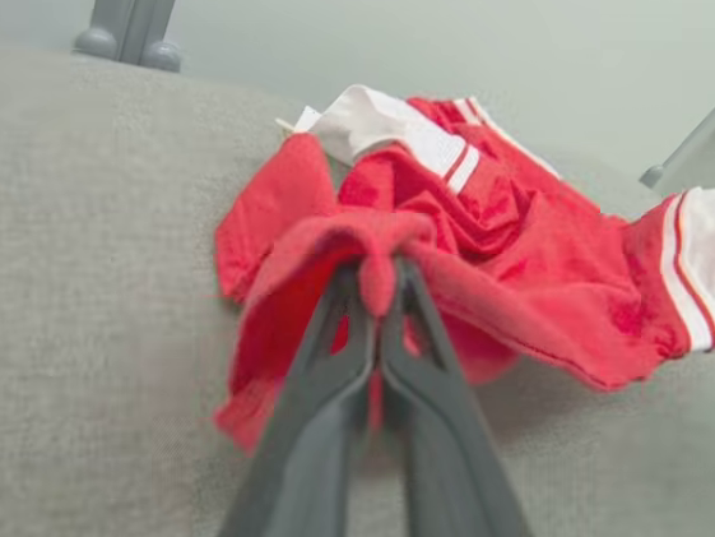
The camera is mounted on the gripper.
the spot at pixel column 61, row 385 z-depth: 22.4cm
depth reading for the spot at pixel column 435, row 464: 6.9cm
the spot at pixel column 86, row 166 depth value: 31.4cm
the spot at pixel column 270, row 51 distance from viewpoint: 73.0cm
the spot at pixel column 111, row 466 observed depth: 21.3cm
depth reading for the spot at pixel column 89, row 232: 28.2cm
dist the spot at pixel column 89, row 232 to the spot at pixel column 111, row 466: 11.4cm
